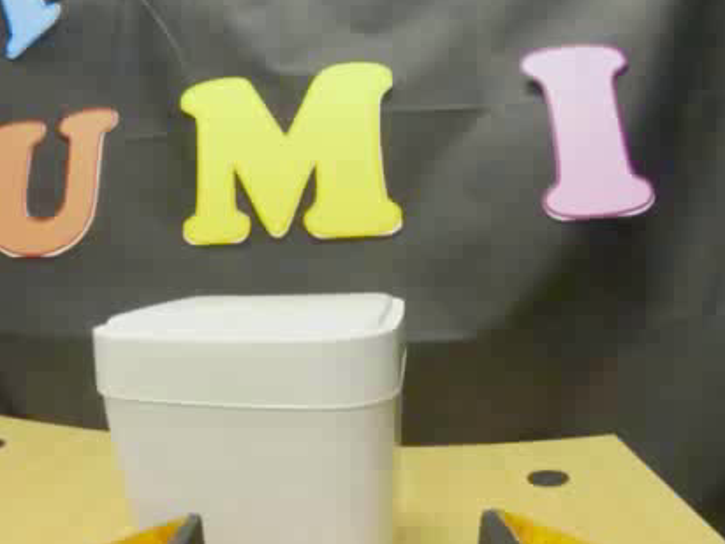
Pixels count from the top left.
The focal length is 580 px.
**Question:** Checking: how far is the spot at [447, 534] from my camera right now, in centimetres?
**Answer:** about 54.5 cm

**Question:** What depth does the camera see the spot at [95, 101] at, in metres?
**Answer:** about 0.908 m

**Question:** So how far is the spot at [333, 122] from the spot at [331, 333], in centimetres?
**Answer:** about 59.9 cm

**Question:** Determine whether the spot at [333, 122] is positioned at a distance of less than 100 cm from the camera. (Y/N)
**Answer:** Y

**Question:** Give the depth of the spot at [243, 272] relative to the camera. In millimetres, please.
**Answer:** about 864 mm

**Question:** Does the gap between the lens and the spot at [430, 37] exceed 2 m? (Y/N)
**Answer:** N

